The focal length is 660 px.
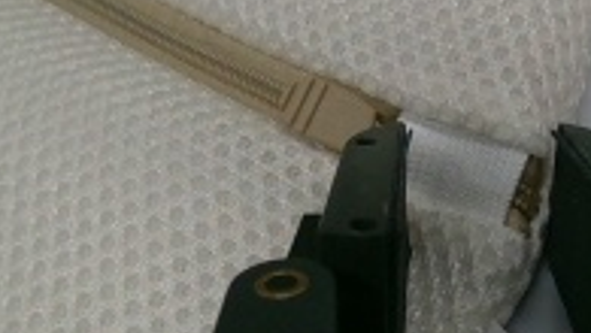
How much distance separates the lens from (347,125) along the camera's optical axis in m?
0.107

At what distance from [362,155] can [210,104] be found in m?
0.043

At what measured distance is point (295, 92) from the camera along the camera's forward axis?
11.5cm

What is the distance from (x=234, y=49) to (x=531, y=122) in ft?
0.187

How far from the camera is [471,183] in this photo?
0.314 ft

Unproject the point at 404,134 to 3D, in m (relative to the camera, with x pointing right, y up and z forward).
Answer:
(0.016, 0.005, 0.093)

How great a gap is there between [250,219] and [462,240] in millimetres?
34

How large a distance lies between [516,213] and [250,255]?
0.041 metres

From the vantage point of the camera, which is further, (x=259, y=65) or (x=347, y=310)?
(x=259, y=65)

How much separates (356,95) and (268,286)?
0.050 m

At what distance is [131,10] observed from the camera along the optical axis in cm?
14.1

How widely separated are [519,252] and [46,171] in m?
0.082

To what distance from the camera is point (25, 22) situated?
0.497 ft

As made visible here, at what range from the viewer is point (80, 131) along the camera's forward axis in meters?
0.127

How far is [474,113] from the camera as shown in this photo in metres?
0.097

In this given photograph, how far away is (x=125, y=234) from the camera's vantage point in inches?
4.41

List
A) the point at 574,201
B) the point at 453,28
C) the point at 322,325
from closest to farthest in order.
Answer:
1. the point at 322,325
2. the point at 574,201
3. the point at 453,28

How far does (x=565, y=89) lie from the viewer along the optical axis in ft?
0.321

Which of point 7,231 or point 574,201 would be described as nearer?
point 574,201

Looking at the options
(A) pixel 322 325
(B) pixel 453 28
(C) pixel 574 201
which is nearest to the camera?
(A) pixel 322 325

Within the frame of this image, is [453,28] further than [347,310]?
Yes

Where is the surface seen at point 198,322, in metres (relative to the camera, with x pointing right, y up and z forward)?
(-0.014, -0.023, 0.103)

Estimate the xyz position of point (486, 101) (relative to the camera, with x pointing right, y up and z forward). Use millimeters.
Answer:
(29, 10, 97)
